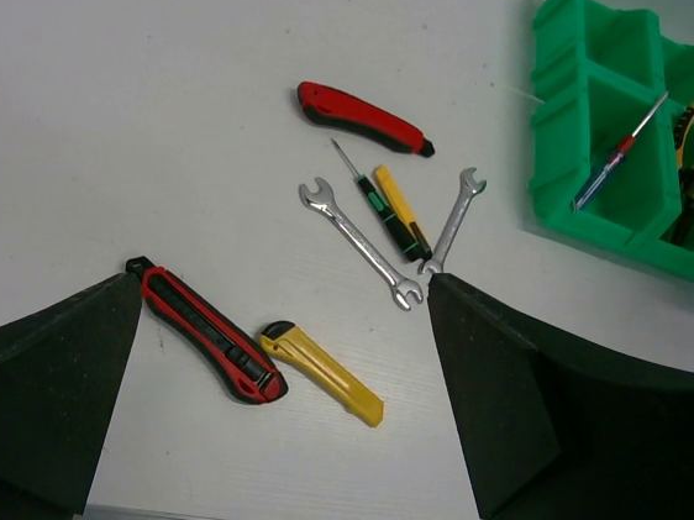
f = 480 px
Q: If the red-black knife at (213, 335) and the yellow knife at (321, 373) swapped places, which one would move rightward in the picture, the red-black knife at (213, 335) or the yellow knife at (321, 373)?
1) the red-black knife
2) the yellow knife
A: 1
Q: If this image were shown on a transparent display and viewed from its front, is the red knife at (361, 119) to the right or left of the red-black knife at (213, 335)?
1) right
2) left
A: 1
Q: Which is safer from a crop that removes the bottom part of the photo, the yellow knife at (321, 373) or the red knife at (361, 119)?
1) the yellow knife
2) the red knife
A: 2
